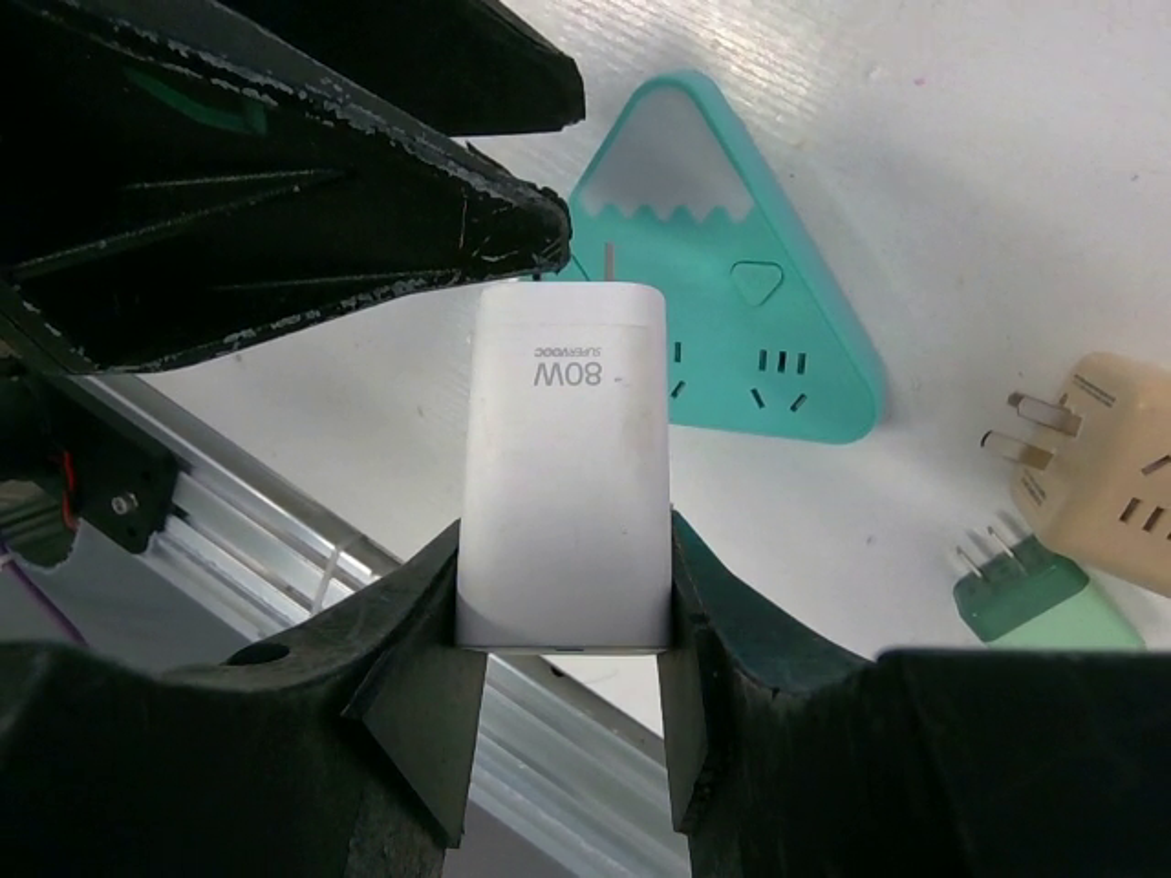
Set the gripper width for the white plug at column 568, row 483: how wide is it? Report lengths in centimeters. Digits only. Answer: 3.0
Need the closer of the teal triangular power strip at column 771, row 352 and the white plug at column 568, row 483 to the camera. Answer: white plug
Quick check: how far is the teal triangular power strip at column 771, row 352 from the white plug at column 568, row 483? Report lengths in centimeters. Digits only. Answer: 15.4
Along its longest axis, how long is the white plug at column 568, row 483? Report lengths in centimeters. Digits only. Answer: 5.6
